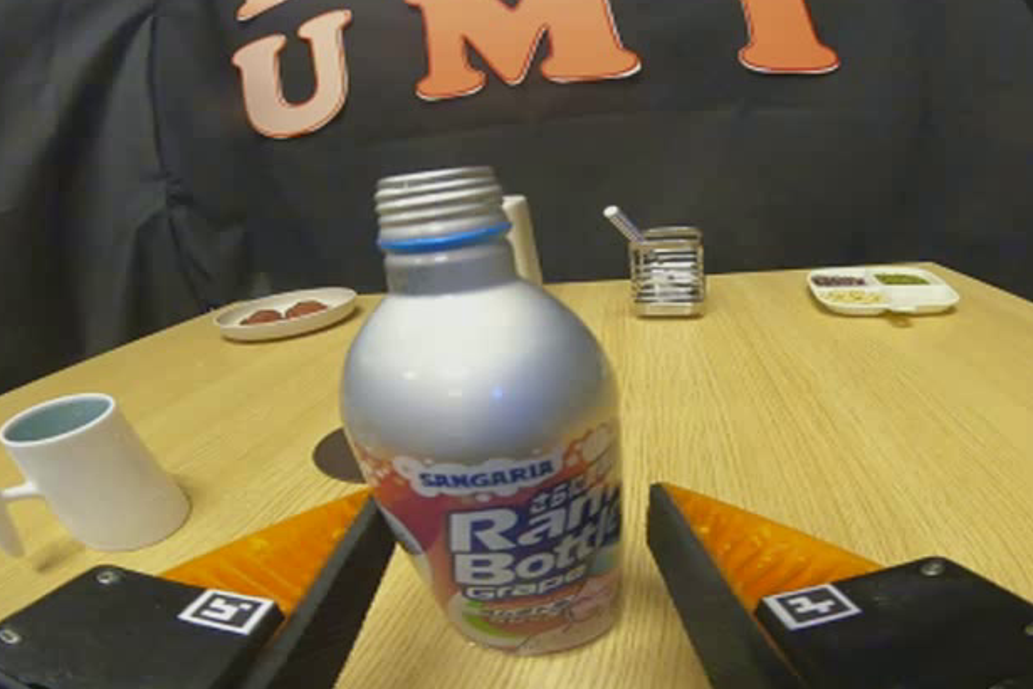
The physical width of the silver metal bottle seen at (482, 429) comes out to 6.2 centimeters.
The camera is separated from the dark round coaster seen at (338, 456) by 34.0 centimeters.
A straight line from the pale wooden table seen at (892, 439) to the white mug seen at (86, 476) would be 43.5 centimeters long.
